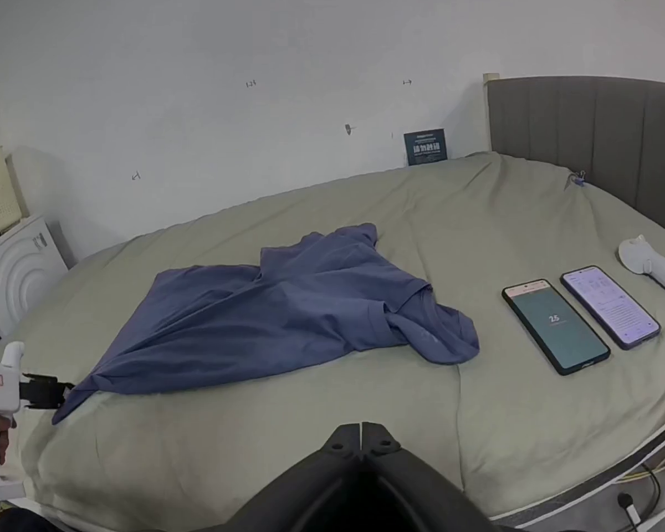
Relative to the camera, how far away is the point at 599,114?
0.496m

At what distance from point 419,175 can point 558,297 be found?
2.314ft

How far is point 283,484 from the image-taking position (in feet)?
0.224

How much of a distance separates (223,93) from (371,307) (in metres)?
1.187

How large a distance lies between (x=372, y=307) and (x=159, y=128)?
1322mm

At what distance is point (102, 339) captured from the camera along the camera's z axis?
0.549 metres

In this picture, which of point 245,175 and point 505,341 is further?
point 245,175

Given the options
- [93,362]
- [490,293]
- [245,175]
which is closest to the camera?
[490,293]

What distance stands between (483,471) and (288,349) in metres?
0.270

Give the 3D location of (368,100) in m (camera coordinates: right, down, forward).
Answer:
(0.133, -0.675, 1.169)

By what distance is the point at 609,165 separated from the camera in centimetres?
50.6

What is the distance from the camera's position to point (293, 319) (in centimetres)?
42.3

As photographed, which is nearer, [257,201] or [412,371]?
[412,371]

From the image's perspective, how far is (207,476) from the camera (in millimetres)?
263

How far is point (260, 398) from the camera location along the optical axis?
34.4cm

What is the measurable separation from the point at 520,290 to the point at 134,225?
161.5 cm

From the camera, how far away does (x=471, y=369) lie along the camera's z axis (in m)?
0.311

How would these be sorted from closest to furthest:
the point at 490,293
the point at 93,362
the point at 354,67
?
the point at 490,293 < the point at 93,362 < the point at 354,67

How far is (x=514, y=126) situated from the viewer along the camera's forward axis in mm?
916

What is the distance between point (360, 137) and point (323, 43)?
0.424 m

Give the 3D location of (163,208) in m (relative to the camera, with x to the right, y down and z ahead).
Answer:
(-0.802, -0.282, 1.351)

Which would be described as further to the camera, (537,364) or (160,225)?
(160,225)

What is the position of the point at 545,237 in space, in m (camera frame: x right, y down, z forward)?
(0.386, -0.060, 0.487)
